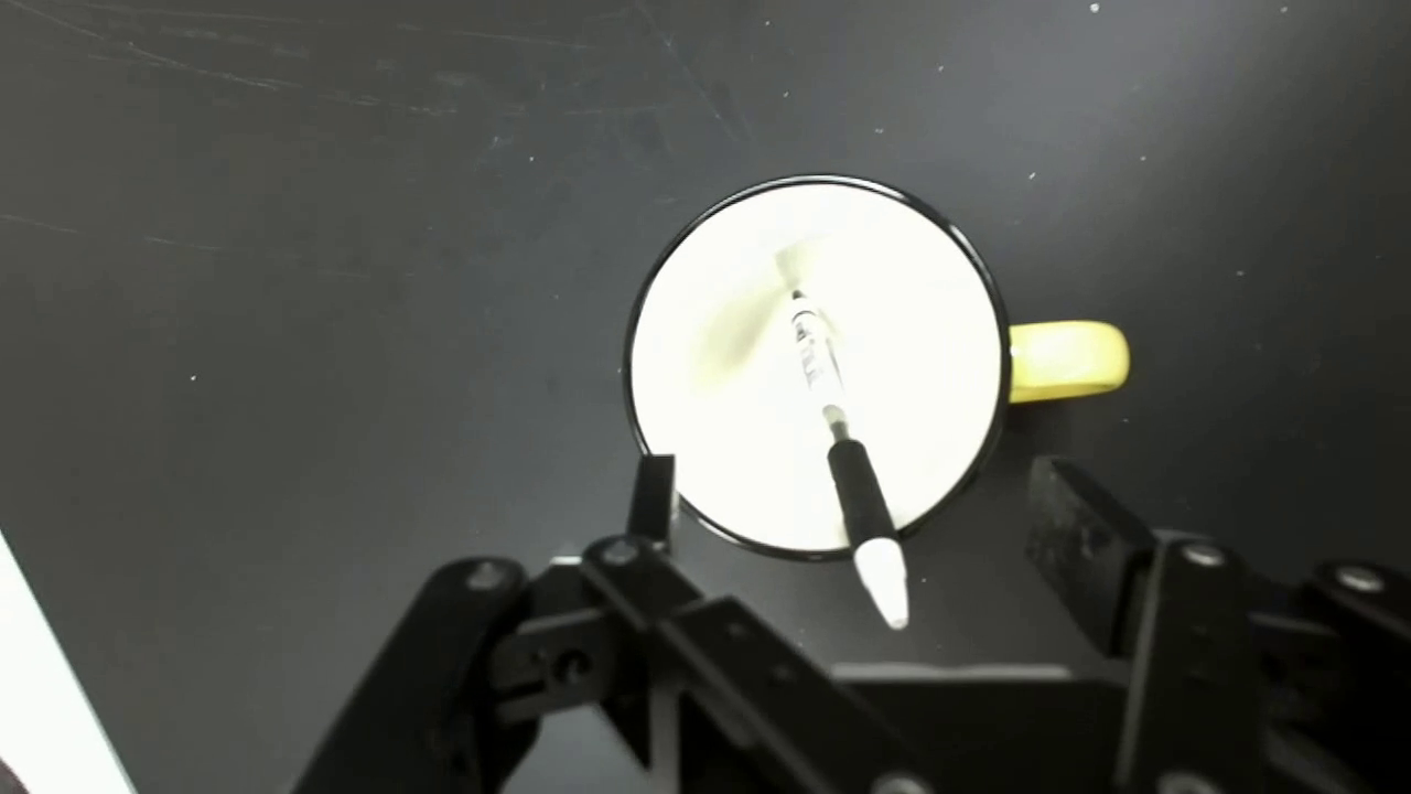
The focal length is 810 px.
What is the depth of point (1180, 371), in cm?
25.6
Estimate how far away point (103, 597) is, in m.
0.365
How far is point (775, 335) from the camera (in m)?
0.218
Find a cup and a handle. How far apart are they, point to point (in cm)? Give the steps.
Cup: pixel (835, 238), depth ≈ 20.6 cm
Handle: pixel (1070, 354), depth ≈ 19.5 cm
Difference across the image ≈ 6.3 cm
Depth difference = 20.6 − 19.5 = 1.1 cm
Distance = √(difference across the image² + depth difference²) = √(6.3² + 1.1²) = 6.4 cm
